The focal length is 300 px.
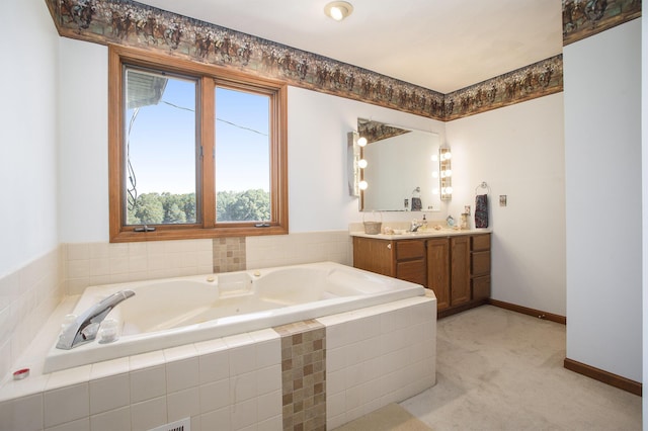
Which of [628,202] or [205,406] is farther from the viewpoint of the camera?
[628,202]

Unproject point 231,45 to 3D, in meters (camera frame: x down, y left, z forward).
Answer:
(-1.41, 0.77, 2.50)

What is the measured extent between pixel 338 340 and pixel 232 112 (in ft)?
6.92

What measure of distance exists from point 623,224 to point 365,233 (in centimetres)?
186

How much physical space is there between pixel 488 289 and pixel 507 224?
2.66ft

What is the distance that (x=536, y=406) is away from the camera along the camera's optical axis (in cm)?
174

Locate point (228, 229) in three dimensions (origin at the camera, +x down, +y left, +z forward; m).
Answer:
(0.11, 0.79, 2.49)

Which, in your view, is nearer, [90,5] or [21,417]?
[21,417]

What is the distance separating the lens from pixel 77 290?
198 cm

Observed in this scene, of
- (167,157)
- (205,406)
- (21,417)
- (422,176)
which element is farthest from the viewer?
(422,176)

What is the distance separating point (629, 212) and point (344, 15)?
2.30m

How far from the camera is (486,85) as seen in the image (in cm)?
354

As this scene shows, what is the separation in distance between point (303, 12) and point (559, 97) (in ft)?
8.51

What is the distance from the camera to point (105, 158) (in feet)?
6.81

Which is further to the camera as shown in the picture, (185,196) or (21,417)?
(185,196)

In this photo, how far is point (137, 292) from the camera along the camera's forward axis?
1.99m

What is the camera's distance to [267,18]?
2.34 m

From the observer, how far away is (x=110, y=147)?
6.82 ft

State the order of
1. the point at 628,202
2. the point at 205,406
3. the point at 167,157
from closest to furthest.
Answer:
the point at 205,406 < the point at 628,202 < the point at 167,157

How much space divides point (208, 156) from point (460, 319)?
9.48ft

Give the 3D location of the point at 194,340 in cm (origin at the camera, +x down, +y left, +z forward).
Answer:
(53, 55, 128)

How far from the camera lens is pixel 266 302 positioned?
2365 mm

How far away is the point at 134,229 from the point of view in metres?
2.19
